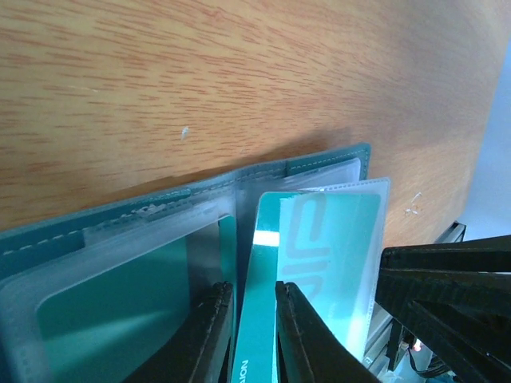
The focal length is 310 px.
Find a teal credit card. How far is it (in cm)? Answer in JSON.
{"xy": [105, 325], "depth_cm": 7.1}
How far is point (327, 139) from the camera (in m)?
0.145
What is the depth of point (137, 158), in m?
0.078
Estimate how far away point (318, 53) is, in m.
0.125
